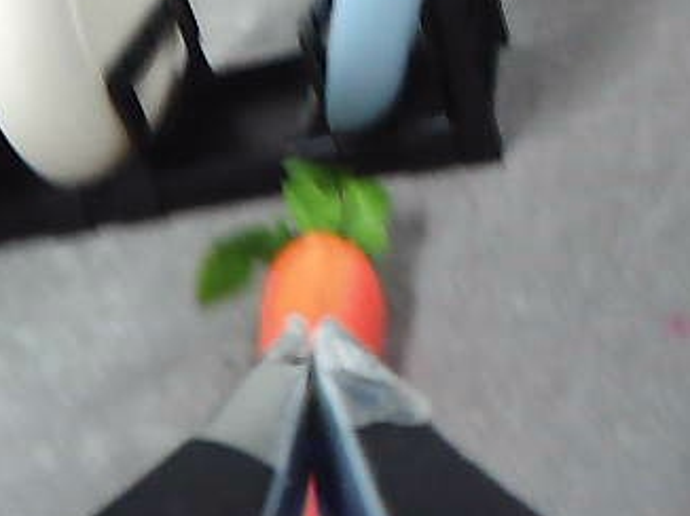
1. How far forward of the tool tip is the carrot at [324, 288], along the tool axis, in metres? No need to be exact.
0.17
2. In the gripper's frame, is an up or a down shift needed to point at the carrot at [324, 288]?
down
